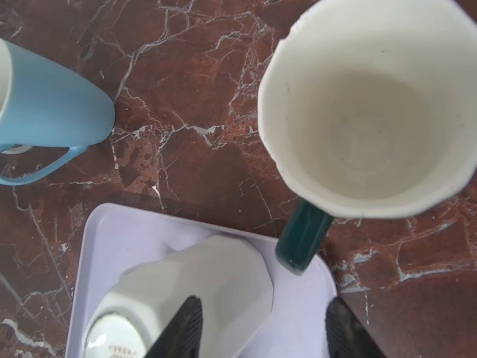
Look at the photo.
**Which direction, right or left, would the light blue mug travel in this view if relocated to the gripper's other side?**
right

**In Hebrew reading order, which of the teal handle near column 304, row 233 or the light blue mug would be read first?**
the teal handle

